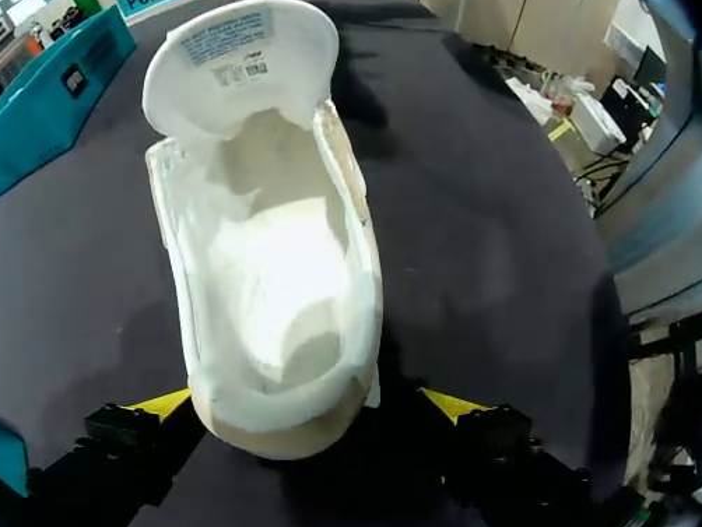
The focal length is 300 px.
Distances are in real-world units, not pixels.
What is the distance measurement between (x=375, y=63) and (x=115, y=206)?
34.5 centimetres

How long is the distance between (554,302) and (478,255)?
0.082 metres

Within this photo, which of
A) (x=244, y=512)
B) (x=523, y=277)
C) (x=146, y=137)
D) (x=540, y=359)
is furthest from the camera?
(x=146, y=137)

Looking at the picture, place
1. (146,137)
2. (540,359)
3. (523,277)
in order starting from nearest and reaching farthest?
1. (540,359)
2. (523,277)
3. (146,137)

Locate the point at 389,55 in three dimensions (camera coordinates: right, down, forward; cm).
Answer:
(6.2, -28.2, 32.7)

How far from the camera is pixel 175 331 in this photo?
182 millimetres

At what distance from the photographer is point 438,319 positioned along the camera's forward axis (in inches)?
7.70

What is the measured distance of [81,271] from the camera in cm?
19.4

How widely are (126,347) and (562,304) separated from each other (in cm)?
35.8

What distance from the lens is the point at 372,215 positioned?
0.734ft

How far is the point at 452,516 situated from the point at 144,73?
0.675m

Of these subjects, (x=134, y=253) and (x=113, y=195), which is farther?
(x=113, y=195)

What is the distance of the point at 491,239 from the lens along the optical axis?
8.71 inches

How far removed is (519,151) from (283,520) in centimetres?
38.9

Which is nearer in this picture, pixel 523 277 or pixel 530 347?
pixel 530 347

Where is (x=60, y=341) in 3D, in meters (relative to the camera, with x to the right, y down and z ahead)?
(-0.265, 0.069, 0.166)

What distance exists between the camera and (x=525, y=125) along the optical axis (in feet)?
0.941

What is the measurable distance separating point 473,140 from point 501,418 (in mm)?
269

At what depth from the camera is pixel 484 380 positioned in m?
0.180

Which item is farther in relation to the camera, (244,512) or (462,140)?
(462,140)

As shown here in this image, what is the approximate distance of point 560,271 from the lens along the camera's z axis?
215 millimetres

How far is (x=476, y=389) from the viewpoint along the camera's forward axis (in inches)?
6.99

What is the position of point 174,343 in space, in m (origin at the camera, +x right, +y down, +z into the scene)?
(-0.125, 0.057, 0.179)
